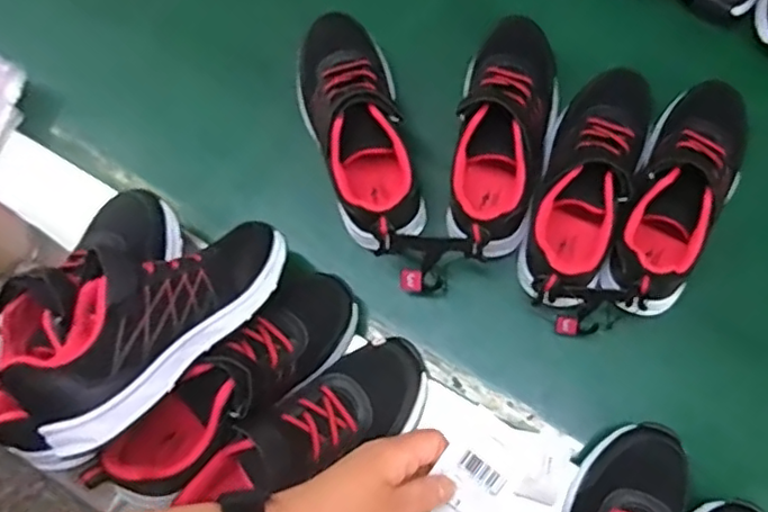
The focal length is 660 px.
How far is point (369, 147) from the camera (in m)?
0.584
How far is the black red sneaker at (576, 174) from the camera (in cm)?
62.6
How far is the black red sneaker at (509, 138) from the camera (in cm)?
63.4
